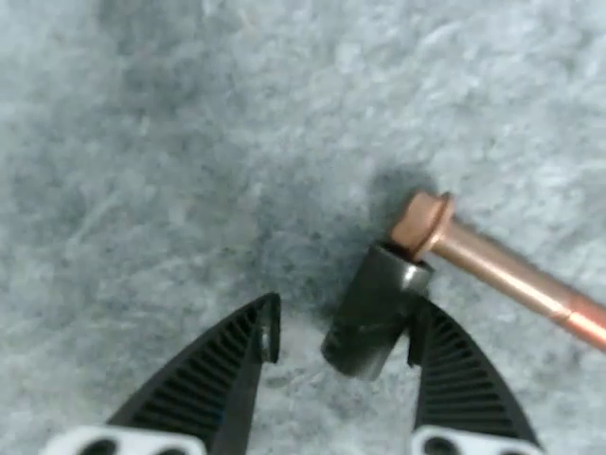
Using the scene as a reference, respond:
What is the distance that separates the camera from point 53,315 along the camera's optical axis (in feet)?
0.440

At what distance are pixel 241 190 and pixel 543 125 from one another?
0.078 metres

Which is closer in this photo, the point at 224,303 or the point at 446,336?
the point at 446,336

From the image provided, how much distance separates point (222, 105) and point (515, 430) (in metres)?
0.100

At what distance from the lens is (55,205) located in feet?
0.423

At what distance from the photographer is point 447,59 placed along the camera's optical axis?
0.343 ft

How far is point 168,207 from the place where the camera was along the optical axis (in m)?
0.122

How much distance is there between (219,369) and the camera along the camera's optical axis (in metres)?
0.095

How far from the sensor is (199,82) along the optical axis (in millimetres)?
116

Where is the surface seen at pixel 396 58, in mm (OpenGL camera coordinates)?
(20, 42, -107)

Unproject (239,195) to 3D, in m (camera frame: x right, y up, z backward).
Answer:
(-0.021, 0.009, -0.118)

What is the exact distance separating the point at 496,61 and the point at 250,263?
0.081 m

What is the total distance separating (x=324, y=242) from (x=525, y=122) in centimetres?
5.8

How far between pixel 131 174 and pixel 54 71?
37 millimetres

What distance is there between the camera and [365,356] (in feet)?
0.350

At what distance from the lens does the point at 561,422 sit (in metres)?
0.112

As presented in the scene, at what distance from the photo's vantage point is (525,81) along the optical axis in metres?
0.102

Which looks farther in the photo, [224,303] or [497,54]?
[224,303]

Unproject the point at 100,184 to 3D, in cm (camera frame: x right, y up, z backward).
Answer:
(-6.3, 1.3, -12.5)

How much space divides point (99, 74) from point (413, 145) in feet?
0.293
